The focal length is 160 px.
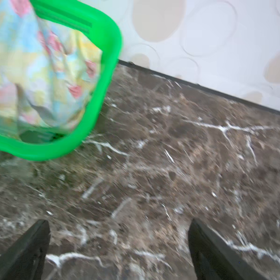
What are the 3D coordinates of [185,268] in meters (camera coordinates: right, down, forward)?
(0.067, 0.181, 0.249)

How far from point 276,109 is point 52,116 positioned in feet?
2.009

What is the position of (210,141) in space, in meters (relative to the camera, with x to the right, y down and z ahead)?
(0.149, 0.004, 0.366)

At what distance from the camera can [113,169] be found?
0.882 feet

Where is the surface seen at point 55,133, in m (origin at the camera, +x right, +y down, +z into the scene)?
(-0.144, -0.011, 0.248)

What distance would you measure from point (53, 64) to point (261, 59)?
0.454m

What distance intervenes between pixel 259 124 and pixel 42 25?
0.526 meters

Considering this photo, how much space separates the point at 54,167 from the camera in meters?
0.236

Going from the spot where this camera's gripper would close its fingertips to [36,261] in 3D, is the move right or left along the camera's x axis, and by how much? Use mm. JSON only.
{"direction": "left", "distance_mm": 40}

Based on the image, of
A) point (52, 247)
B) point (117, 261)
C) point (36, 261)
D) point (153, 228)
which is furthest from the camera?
point (153, 228)

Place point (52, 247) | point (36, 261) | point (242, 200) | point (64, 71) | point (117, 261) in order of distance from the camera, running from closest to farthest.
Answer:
point (36, 261) < point (52, 247) < point (117, 261) < point (64, 71) < point (242, 200)

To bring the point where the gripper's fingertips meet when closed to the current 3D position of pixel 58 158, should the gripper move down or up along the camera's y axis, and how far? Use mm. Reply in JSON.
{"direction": "up", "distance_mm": 22}

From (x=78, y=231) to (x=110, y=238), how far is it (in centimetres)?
4.8

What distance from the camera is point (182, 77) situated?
1.468 feet

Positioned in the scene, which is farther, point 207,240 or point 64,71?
point 64,71

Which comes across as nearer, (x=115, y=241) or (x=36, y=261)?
(x=36, y=261)

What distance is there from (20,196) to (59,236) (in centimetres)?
7.8

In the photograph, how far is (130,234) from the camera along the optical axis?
23.9cm

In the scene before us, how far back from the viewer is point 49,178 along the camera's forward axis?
0.228m

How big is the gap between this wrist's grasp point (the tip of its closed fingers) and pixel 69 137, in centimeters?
11.2

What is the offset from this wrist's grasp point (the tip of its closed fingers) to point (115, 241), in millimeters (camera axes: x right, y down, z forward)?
(-23, 89, 136)

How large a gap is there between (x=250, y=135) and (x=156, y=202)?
291mm

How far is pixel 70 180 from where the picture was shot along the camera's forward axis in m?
0.238

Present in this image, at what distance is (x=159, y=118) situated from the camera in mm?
346

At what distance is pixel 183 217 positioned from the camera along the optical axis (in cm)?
27.9

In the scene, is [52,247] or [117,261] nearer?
[52,247]

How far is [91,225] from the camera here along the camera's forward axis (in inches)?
8.86
